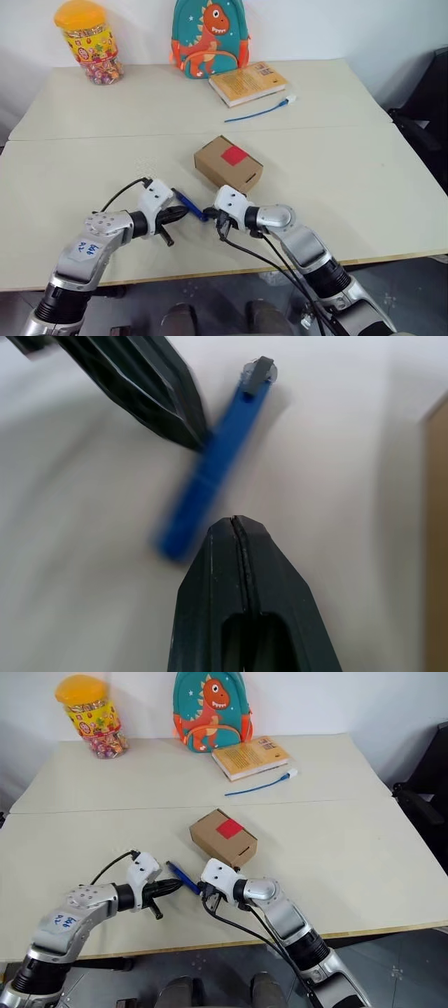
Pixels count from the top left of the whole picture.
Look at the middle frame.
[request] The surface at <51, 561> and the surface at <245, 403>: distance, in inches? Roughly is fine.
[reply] 5 in
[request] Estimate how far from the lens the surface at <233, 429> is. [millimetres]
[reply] 134 mm
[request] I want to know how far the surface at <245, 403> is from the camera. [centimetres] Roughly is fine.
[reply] 14 cm
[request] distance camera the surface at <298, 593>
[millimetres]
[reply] 62 mm
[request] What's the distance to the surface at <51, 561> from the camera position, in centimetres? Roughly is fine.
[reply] 11 cm
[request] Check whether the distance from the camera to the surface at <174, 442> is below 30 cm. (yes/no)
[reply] Yes
